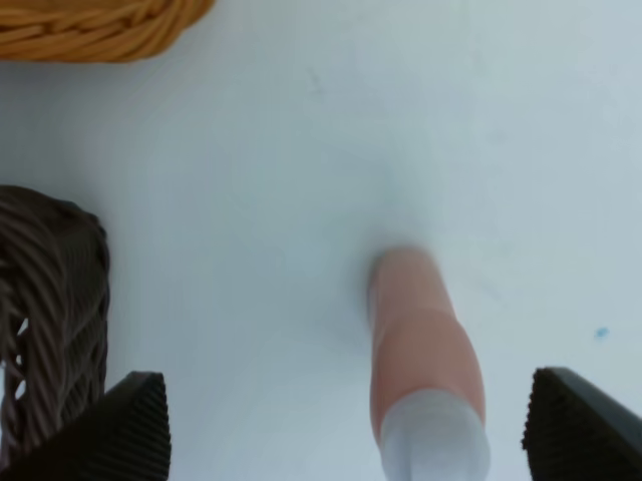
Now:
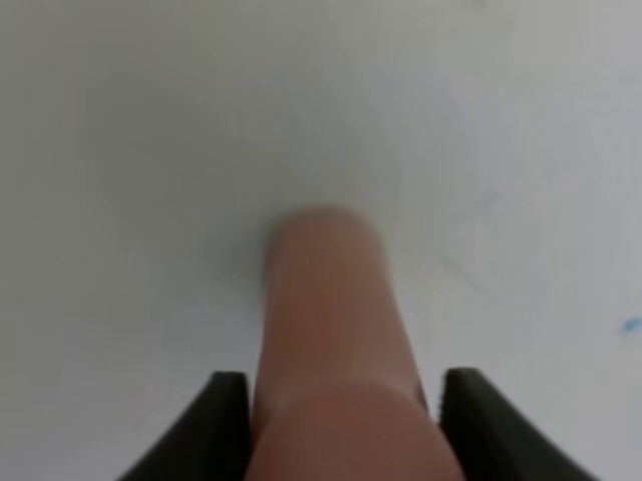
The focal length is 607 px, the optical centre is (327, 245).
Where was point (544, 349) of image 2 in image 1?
[543, 352]
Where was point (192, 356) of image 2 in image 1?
[327, 338]
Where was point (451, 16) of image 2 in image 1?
[489, 154]
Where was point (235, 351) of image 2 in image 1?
[352, 337]
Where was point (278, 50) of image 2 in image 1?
[395, 167]
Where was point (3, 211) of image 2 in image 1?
[237, 244]
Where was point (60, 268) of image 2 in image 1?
[261, 278]
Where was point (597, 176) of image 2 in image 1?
[573, 246]
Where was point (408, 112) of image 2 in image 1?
[464, 203]
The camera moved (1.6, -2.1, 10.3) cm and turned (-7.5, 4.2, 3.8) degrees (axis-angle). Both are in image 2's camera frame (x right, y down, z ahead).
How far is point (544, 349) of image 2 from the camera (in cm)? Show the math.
Same point in image 1: (543, 352)
Lens distortion: small
Corrected for the turn = (543, 352) rotated by (7.5, -4.2, -3.8) degrees = (495, 257)
Disparity in y = 257 − 349 = -92 px
Pixels from centre = 257 − 245 = 12 px
Depth = (focal length × move down − pixels from centre × move ahead) ÷ disparity = (607 × (-2.1) − 12 × 10.3) ÷ (-92) = (-1274.7 − 123.6) ÷ (-92) = -1398.3 ÷ (-92) = 15.2 cm
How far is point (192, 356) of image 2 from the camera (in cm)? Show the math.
Same point in image 1: (327, 338)
Lens distortion: small
Corrected for the turn = (327, 338) rotated by (7.5, -4.2, -3.8) degrees = (286, 259)
Disparity in y = 259 − 356 = -97 px
Pixels from centre = 259 − 245 = 14 px
Depth = (focal length × move down − pixels from centre × move ahead) ÷ disparity = (607 × (-2.1) − 14 × 10.3) ÷ (-97) = (-1274.7 − 144.2) ÷ (-97) = -1418.9 ÷ (-97) = 14.6 cm
